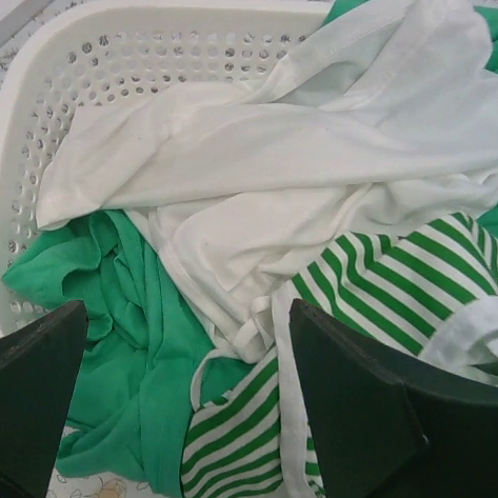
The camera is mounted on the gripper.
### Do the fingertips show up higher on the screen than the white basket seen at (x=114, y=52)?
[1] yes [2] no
[2]

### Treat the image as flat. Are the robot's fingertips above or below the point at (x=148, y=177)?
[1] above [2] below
[2]

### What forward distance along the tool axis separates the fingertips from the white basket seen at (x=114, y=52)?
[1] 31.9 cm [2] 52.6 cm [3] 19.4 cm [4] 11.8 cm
[3]

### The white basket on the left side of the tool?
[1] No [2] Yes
[2]

